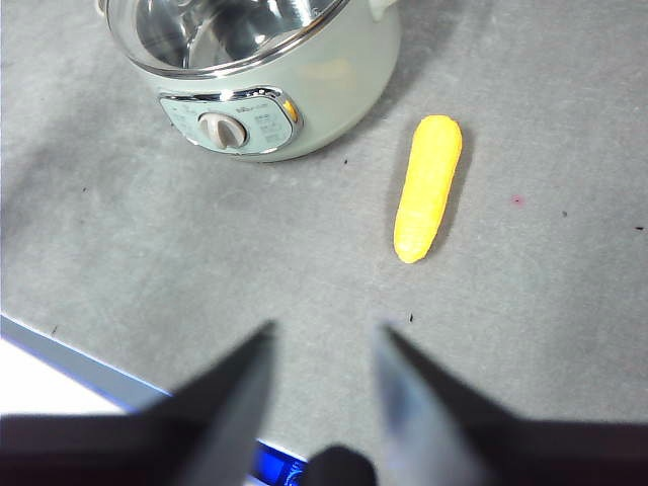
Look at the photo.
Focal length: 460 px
What's the fingertip-to-target distance if the target is the corn @ (427, 200), in inches?
10 inches.
After going 14 inches forward, am I still short of the pot @ (265, 97)? Answer yes or no.
No.
The gripper needs to line up with the pot @ (265, 97); what side-to-side move does that take, in inches?
2 inches left.
In the end effector frame, what up/down move lines me up with the pot @ (265, 97), in inches?
2 inches up.
